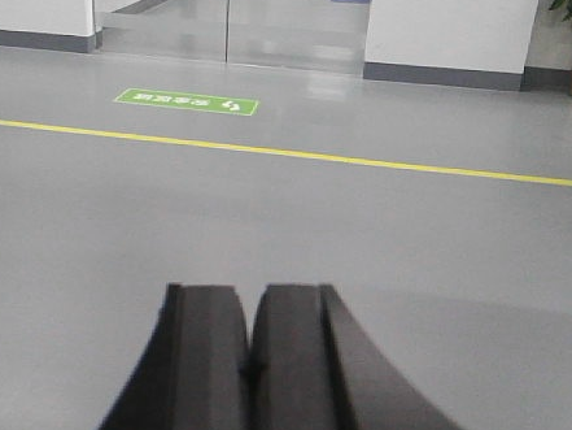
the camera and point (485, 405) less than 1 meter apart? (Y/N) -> N
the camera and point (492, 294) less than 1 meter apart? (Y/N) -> N
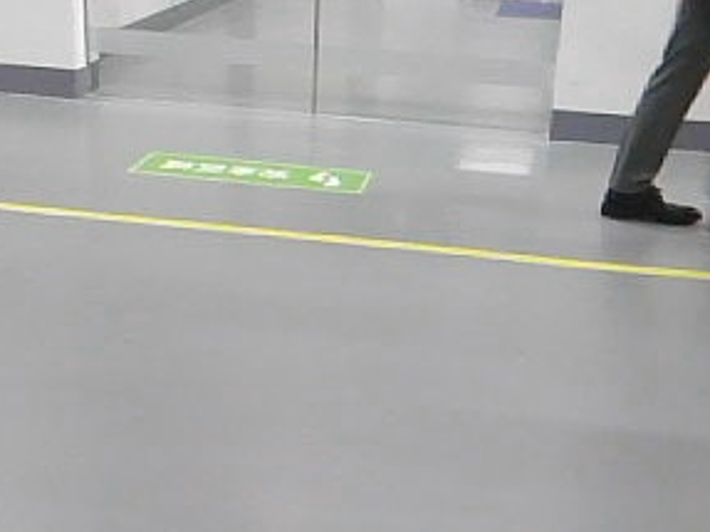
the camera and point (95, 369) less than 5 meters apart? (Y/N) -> Y
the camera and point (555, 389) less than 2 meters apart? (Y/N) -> N
